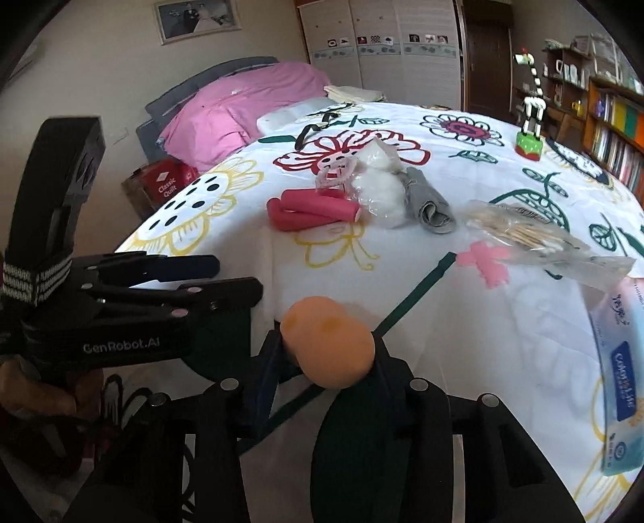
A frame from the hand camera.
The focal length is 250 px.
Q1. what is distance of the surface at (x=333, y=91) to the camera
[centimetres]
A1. About 185.4 cm.

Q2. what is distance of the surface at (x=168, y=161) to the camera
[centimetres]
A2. About 140.0 cm.

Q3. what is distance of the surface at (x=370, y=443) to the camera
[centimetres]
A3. About 9.6 cm.

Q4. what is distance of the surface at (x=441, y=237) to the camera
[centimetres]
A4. About 17.0 cm.

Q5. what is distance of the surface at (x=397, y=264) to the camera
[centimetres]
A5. About 16.2 cm.

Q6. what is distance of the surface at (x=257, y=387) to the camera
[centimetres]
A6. About 7.5 cm.

